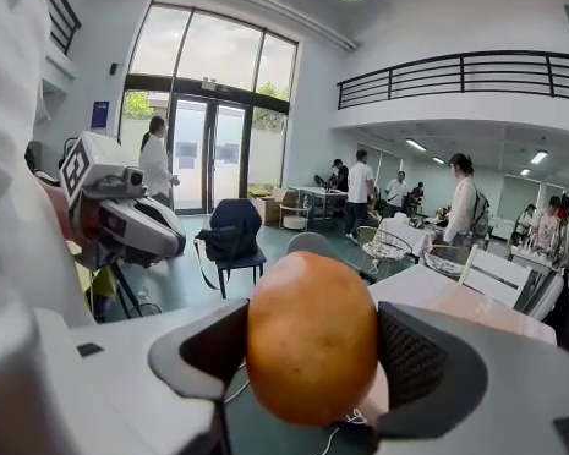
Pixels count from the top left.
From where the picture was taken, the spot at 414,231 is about 1691 millimeters away.
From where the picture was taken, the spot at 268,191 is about 4536 millimeters away.
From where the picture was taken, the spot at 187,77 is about 2870 millimeters away.
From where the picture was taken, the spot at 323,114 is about 4170 millimeters away.
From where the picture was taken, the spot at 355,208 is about 3115 millimeters away.
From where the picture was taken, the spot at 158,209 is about 234 millimeters away.
